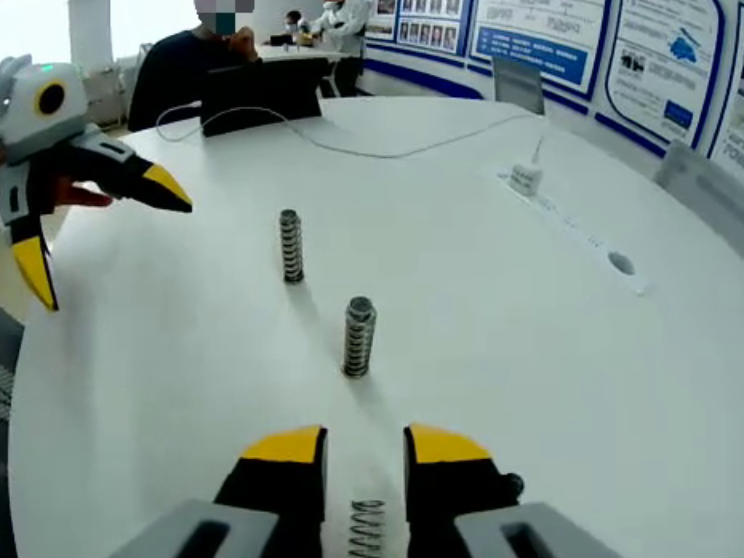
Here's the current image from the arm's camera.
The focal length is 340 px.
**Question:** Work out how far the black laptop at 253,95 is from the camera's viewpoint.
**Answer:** The z-distance from the camera to the black laptop at 253,95 is 51.0 cm.

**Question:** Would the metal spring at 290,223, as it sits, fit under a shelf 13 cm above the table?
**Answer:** Yes.

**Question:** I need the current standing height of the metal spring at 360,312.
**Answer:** The metal spring at 360,312 stands 5.8 cm high.

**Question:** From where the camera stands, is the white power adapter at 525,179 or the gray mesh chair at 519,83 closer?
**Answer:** Comparing how far the white power adapter at 525,179 and the gray mesh chair at 519,83 are from the camera, the nearer is the white power adapter.

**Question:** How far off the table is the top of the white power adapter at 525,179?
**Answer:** Measured up from the table, the highest point of the white power adapter at 525,179 is at 4.1 cm.

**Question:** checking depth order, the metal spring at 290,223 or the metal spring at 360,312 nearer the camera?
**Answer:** For the metal spring at 290,223 versus the metal spring at 360,312, closer to the camera is the metal spring at 360,312.

